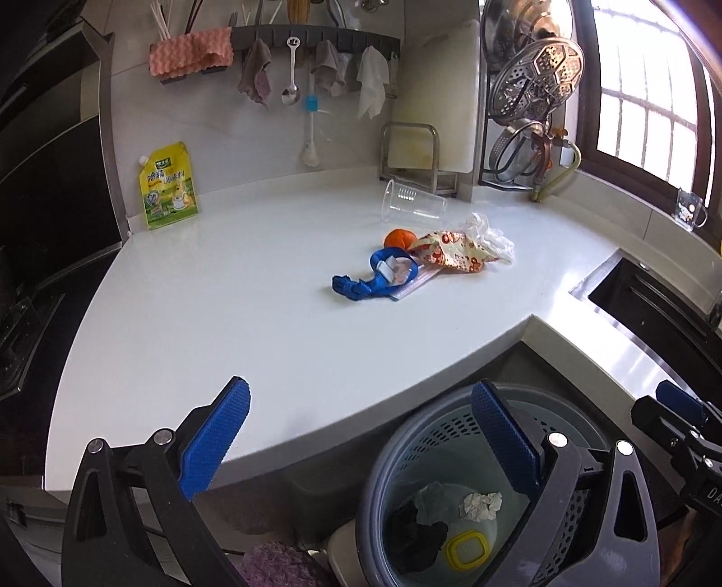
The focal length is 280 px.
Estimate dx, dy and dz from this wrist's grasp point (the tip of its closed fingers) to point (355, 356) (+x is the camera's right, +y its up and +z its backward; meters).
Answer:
(-0.004, -0.006, -0.075)

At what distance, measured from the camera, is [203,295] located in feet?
0.884

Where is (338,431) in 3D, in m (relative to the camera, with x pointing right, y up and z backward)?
(-0.015, -0.085, -0.168)

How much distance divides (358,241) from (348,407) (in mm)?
255

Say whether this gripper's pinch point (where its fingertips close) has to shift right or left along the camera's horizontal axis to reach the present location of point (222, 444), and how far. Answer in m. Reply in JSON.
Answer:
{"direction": "left", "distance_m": 0.050}

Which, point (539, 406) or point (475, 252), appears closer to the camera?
point (539, 406)

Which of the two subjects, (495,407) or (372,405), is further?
(372,405)

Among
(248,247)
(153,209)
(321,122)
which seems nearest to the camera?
(248,247)

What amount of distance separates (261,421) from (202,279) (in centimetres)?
21.3

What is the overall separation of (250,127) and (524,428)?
686 millimetres

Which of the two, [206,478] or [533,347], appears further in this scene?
[533,347]

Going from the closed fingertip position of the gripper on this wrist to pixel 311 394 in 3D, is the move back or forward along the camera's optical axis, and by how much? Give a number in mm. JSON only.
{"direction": "forward", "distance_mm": 46}

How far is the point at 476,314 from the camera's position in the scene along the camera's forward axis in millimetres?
248

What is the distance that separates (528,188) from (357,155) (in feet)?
1.513

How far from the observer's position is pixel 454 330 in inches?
9.05

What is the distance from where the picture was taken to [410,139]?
0.572 m

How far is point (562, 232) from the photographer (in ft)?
1.567

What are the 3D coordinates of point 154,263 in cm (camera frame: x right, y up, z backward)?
(-31.8, 5.9, -33.6)

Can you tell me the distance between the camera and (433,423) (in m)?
0.246

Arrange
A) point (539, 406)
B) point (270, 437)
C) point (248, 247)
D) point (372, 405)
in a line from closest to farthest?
1. point (270, 437)
2. point (372, 405)
3. point (539, 406)
4. point (248, 247)

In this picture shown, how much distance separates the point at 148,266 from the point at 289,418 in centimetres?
35.3

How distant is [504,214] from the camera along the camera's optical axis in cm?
52.7

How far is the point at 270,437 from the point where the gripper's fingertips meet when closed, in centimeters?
7.5

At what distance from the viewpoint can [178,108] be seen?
390 mm

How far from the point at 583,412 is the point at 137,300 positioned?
532mm

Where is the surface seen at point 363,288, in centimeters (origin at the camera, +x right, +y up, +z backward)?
(0.2, 1.3, -25.4)

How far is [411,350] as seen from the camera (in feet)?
0.692
